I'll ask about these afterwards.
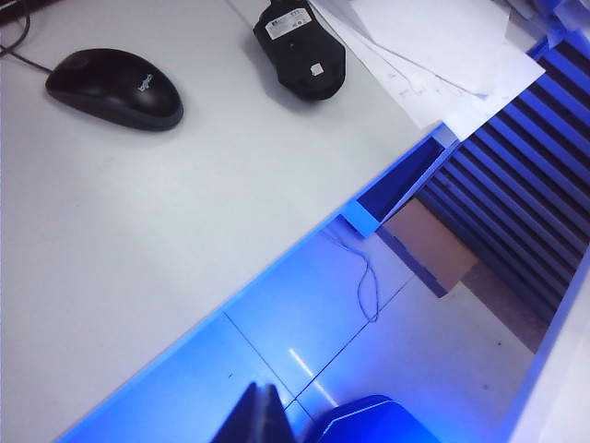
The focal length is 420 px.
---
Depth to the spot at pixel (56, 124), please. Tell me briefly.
Around 0.344 m.

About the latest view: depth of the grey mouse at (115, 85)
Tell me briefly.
Roughly 0.336 m from the viewpoint.

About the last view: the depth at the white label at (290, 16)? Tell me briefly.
0.408 m.

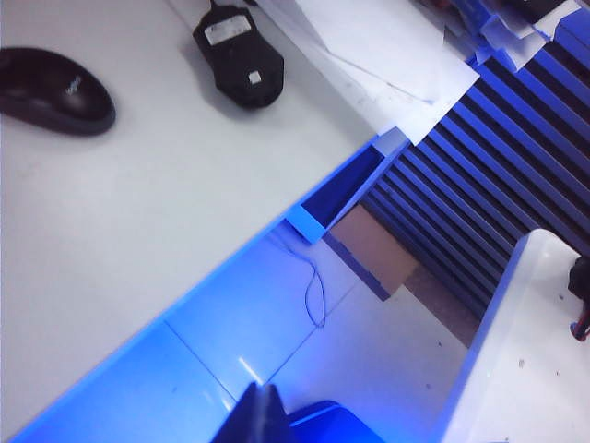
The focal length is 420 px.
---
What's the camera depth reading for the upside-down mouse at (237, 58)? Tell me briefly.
Around 0.399 m.

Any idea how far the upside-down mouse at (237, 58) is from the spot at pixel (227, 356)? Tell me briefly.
Best guess: 0.809 m.

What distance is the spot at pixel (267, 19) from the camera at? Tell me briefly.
I'd say 0.499 m.

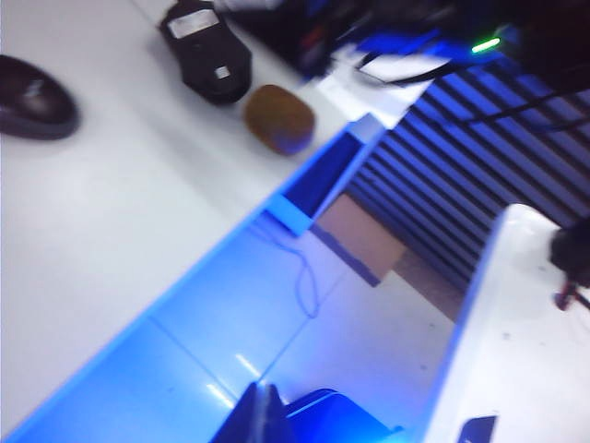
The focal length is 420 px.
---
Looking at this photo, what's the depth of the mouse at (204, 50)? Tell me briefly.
Roughly 0.394 m from the viewpoint.

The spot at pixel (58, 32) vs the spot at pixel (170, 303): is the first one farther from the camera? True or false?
false

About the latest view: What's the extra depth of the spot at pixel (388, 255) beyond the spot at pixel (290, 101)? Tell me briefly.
My estimate is 0.923 m.

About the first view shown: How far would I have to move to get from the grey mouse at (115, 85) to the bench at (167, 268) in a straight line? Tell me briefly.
They're about 0.153 m apart.

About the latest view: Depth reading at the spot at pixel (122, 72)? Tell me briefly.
Close to 0.397 m.

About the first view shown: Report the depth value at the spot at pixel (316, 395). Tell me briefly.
Roughly 1.022 m from the viewpoint.

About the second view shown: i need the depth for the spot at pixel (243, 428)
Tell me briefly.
The spot at pixel (243, 428) sits about 0.081 m away.

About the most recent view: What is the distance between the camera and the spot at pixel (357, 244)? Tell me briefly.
Maybe 1.284 m.

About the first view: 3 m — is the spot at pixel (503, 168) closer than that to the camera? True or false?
true

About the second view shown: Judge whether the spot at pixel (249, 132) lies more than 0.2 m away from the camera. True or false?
true

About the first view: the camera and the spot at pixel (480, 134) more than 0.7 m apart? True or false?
true

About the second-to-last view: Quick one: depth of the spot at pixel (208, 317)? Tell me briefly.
Somewhere near 1.063 m.

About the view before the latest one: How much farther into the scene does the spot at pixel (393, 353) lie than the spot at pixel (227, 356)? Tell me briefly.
0.168 m more distance.

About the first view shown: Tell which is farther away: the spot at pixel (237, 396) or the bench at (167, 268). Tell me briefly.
Looks like the spot at pixel (237, 396).

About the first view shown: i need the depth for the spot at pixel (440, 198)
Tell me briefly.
It's 1.294 m away.

